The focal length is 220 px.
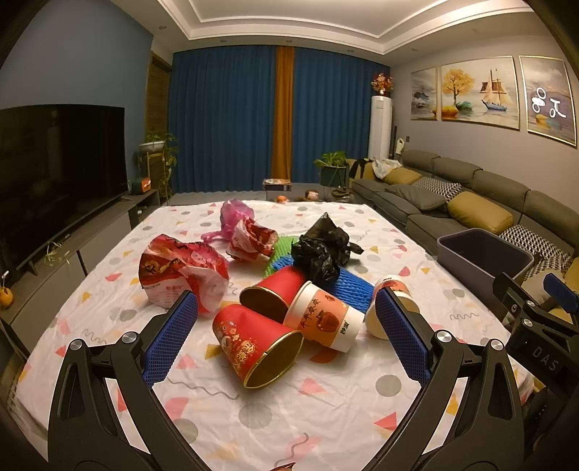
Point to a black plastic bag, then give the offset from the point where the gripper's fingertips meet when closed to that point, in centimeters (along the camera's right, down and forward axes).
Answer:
(324,250), offset (5.8, -0.4, 21.0)

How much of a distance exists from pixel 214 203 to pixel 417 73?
3.44 m

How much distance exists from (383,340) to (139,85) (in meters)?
2.99

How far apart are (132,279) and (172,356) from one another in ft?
1.18

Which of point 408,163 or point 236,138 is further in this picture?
point 236,138

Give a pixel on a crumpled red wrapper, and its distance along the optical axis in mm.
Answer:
(181, 272), 281 mm

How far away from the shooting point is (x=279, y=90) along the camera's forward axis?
2.88 metres

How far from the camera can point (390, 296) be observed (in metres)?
0.09

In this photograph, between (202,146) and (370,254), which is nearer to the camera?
(370,254)

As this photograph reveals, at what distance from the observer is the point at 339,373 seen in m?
0.21

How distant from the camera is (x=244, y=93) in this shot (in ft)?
9.29

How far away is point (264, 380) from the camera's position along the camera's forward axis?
0.19 meters

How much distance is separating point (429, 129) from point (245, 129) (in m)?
2.66

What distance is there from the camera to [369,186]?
2.42 meters

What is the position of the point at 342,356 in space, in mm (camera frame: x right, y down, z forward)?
(67, 153, 231)

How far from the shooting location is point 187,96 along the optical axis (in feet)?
8.87

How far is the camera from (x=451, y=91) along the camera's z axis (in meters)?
1.70

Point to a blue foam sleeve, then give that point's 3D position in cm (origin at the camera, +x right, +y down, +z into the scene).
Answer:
[347, 286], at (9.4, 8.7, 32.5)

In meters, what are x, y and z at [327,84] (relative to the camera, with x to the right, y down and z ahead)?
(0.641, -2.313, 2.905)

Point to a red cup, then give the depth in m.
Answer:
(258, 344), 0.187 m

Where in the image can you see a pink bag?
(233, 217)

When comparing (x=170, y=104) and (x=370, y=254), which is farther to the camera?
(x=170, y=104)
